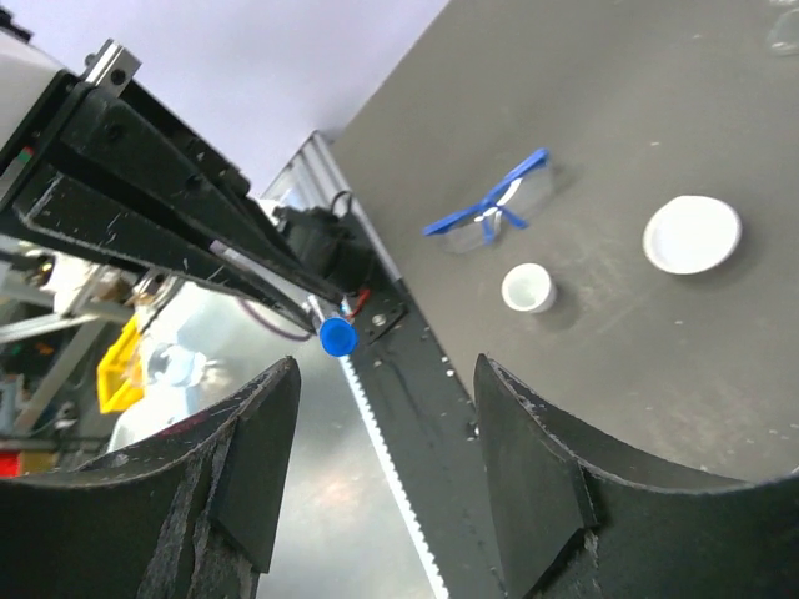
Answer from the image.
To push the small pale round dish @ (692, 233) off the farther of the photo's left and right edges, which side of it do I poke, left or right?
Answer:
Right
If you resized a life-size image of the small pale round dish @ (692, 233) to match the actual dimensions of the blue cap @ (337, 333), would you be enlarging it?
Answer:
No
